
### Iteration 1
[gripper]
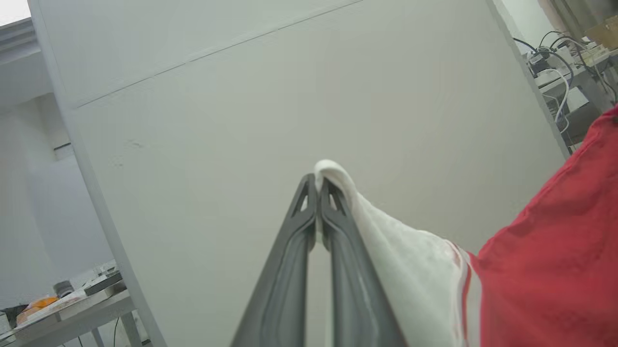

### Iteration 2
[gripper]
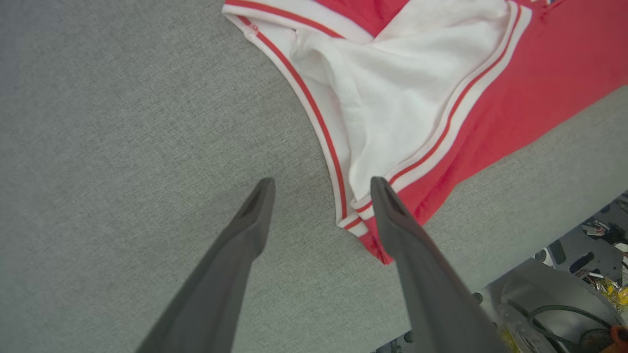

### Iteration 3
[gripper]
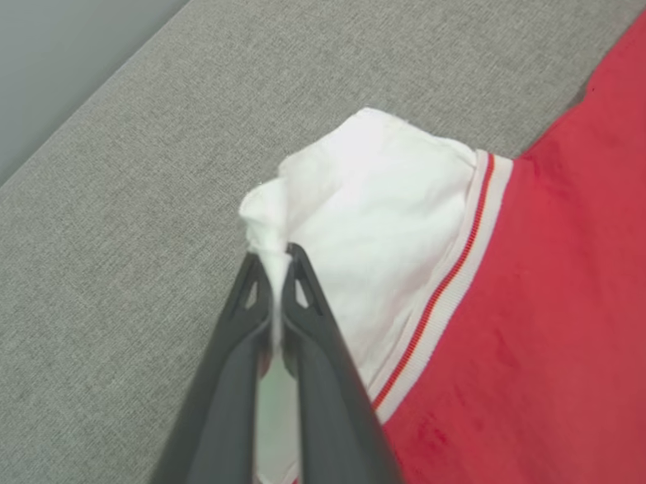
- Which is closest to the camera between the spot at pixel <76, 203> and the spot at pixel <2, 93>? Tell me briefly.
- Should be the spot at pixel <76, 203>.
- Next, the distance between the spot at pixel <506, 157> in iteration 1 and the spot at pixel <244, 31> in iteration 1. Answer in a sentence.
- My estimate is 74.2 cm.
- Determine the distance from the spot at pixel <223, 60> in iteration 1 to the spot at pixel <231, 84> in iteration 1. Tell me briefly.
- Around 6.2 cm, point to point.
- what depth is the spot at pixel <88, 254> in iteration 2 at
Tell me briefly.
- About 16.0 cm from the camera.
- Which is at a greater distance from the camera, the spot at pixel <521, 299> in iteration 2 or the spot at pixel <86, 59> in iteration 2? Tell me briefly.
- Farther: the spot at pixel <521, 299> in iteration 2
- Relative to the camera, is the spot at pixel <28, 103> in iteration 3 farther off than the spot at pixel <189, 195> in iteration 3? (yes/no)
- Yes.
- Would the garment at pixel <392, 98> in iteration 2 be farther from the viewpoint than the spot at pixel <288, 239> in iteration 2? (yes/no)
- No.
